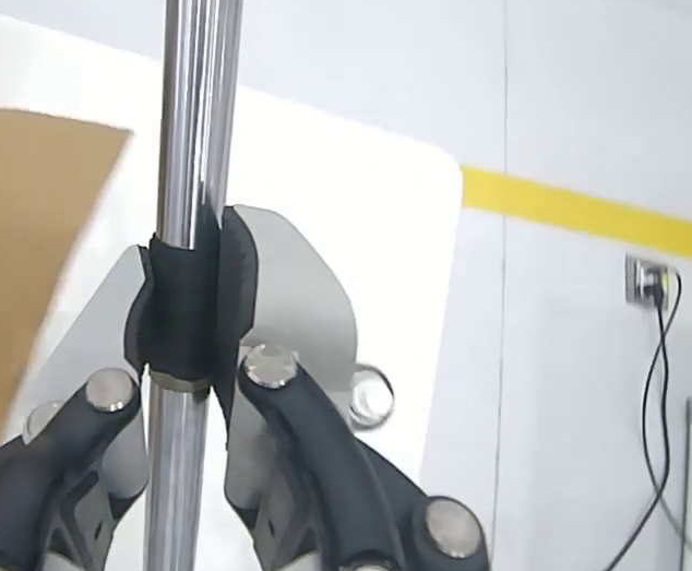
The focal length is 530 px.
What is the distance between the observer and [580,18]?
4.936ft

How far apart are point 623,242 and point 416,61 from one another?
630 mm

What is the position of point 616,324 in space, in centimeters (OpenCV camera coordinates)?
(56.3, 8.9, 133.1)

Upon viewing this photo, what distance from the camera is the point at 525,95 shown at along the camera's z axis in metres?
1.39

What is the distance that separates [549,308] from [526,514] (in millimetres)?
405

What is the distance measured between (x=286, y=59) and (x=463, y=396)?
2.591ft

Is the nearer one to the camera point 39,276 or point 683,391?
point 39,276

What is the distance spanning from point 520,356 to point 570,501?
11.16 inches

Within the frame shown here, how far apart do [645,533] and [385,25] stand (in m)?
1.21

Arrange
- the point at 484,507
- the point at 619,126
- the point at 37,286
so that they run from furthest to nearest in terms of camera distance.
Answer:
the point at 619,126
the point at 484,507
the point at 37,286

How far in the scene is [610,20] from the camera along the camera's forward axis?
154.5 centimetres

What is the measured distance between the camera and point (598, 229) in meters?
1.37

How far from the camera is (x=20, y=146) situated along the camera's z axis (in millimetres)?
225

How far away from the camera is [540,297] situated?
1261 mm

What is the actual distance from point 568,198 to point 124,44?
3.491ft

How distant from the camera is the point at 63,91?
38.7 cm

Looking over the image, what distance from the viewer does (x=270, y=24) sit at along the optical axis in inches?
45.26

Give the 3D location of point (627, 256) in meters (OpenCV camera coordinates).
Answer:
(0.619, -0.062, 1.385)

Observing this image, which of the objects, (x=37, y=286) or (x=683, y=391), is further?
(x=683, y=391)

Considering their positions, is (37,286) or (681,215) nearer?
(37,286)

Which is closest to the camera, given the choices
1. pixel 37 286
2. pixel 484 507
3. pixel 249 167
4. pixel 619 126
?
pixel 37 286

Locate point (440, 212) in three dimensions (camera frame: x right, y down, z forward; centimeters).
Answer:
(7.8, -6.1, 50.9)

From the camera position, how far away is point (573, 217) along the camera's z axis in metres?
1.34
